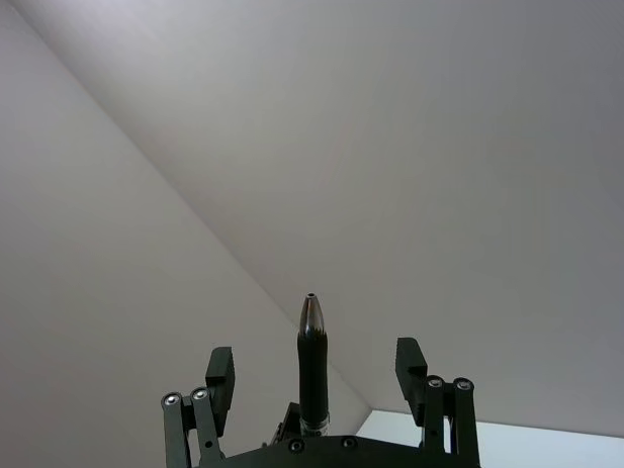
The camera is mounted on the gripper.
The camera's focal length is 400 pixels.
Straight-line distance, point <61, 150> to the pen at <313, 368>, in cm? Leave out the unit. Answer: 75.3
Straight-line distance, point <244, 317> to point <556, 191>, in cm? Leave out the unit. Answer: 60.8
Straight-line distance, point <314, 431> to point <532, 50>, in cm? Leave out the unit. Answer: 26.7
